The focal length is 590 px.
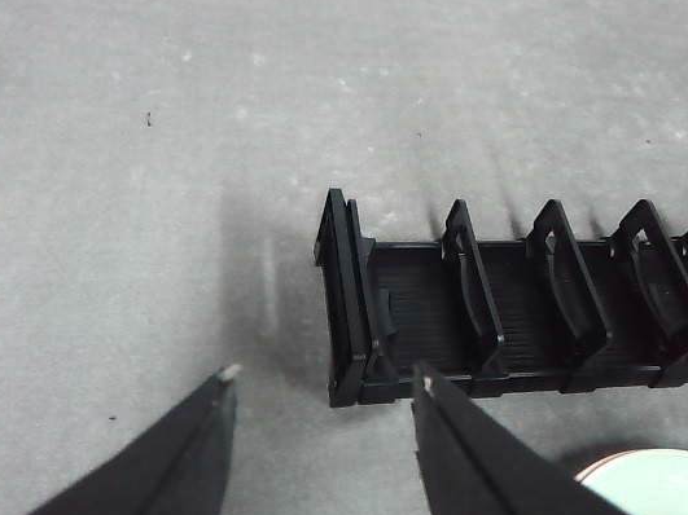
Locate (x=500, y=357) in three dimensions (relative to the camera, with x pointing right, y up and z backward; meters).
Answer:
(0.106, -0.068, -0.404)

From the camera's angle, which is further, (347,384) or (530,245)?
(530,245)

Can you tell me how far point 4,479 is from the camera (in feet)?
1.09

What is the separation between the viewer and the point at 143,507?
7.5 centimetres

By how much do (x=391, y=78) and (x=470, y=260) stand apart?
26.0 centimetres

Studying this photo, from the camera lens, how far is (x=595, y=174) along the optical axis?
0.54 meters

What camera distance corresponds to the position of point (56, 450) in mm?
344

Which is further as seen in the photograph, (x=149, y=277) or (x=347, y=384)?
(x=149, y=277)

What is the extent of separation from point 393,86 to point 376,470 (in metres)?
0.35

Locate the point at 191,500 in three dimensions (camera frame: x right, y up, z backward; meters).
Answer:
(-0.024, -0.038, -0.092)

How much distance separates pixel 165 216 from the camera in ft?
1.45

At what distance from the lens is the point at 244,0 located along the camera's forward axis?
1.953ft

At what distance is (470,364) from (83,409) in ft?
0.81

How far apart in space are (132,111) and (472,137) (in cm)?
30.0

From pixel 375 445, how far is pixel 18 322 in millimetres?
244

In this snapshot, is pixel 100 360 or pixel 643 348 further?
pixel 643 348

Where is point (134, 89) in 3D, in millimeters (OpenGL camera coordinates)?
(-183, 147, -506)

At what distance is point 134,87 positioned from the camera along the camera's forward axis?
1.664 feet

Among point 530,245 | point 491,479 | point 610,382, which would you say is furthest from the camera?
point 530,245

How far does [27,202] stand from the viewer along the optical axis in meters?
0.43

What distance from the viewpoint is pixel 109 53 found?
0.53 metres

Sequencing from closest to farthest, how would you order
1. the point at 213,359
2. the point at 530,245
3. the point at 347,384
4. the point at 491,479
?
the point at 491,479 < the point at 347,384 < the point at 213,359 < the point at 530,245

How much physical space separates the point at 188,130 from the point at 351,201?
19.1cm
